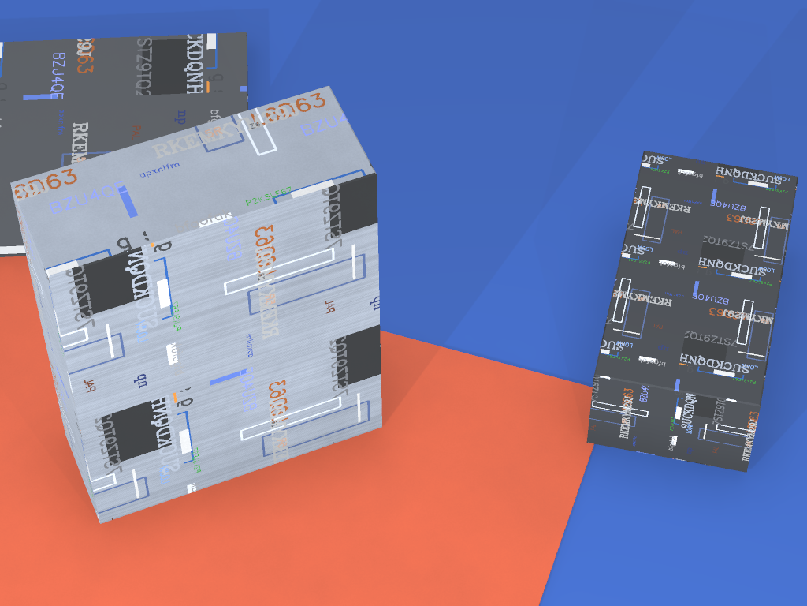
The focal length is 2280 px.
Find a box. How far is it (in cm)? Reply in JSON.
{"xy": [693, 312], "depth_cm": 124.9}
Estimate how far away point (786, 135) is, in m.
1.42
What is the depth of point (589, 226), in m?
1.37
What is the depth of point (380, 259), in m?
1.36
